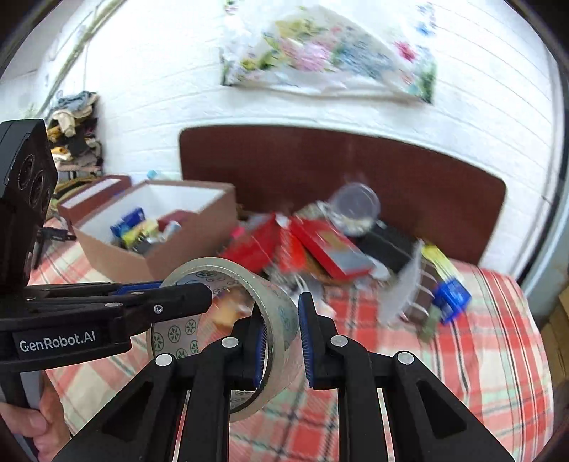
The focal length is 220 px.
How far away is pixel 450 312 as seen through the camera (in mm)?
263

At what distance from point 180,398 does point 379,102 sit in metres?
0.508

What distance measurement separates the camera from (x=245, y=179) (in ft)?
1.688

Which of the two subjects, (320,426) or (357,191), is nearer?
(320,426)

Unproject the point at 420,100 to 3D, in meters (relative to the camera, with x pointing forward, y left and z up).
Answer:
(0.283, -0.258, 0.267)

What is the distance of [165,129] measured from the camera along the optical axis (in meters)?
0.517

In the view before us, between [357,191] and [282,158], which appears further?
[282,158]

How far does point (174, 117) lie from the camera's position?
490mm

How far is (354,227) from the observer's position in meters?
0.399

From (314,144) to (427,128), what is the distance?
0.256 metres

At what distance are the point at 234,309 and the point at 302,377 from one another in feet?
0.435

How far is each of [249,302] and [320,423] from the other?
0.627ft

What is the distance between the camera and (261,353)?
0.254ft

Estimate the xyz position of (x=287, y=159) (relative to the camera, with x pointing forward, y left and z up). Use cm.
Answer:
(45.7, -1.1, 18.4)

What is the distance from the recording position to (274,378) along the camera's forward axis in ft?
0.282

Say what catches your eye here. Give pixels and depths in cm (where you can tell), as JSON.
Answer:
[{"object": "dark brown headboard", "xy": [356, 167], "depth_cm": 41.6}, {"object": "red-and-green plaid cover", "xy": [462, 341]}]

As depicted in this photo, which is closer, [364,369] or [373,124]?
[364,369]

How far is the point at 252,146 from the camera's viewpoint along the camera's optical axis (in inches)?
18.34
